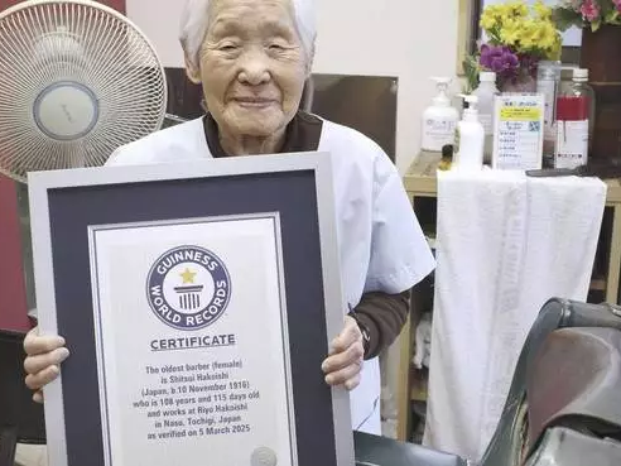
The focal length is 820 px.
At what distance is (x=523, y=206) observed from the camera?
2008 millimetres

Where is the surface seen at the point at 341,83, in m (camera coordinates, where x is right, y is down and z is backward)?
(0.09, -0.45, -2.49)

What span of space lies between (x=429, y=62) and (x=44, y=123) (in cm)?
142

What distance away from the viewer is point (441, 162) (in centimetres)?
224

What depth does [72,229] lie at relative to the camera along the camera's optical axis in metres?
0.92

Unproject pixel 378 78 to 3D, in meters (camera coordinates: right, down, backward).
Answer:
(0.21, -0.47, -2.50)

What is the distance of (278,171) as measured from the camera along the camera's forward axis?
0.94 metres

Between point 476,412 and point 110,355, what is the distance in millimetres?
1481

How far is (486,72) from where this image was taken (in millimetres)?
2197

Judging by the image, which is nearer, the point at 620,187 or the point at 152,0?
the point at 620,187

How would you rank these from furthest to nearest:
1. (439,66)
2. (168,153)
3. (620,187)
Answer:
(439,66) → (620,187) → (168,153)

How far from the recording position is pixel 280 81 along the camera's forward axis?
1.10 meters

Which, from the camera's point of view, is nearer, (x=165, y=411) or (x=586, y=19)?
(x=165, y=411)

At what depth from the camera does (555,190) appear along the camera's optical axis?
1980mm

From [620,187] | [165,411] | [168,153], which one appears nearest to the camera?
[165,411]

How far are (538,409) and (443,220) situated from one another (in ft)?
4.56

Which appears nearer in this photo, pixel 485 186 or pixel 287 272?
pixel 287 272

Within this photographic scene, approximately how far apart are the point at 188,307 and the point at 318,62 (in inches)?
69.3

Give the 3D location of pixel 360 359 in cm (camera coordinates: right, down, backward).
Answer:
(6, 15, -98)

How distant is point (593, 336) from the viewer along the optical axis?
2.53 feet

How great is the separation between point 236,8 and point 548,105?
129 centimetres

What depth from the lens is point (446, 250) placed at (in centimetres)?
207

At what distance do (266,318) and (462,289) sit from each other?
1.24 m
